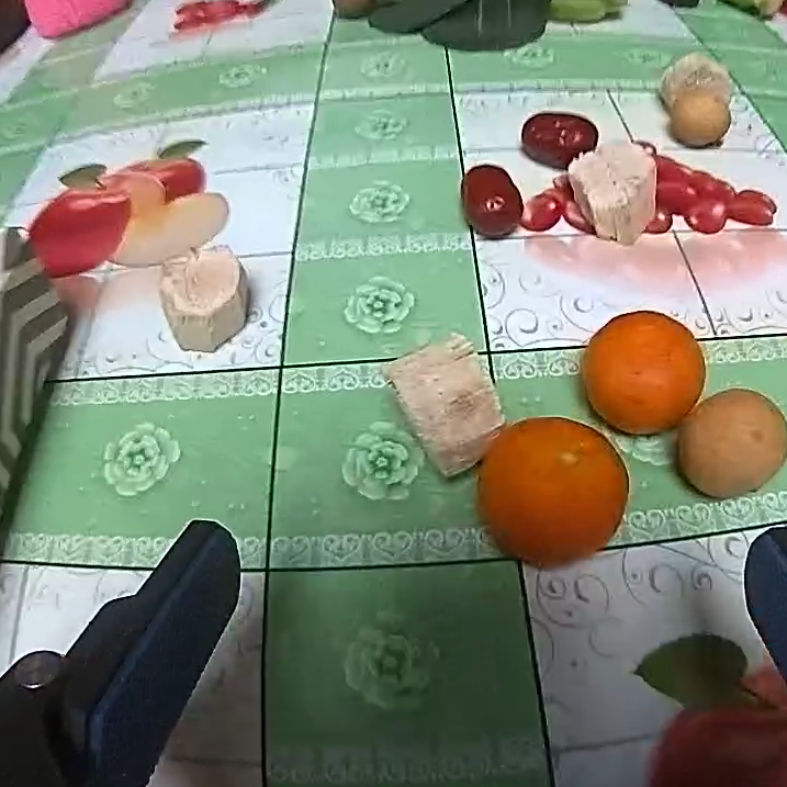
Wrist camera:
Operator: If a person described the orange near (551,485) as being to the left of the brown fruit near (733,440) here, did they get it right?
A: yes B: no
Robot: A: yes
Operator: In a Ken Burns effect going from the brown fruit near (733,440) to the orange near (551,485), does the view drift left or right?
A: left B: right
Robot: A: left
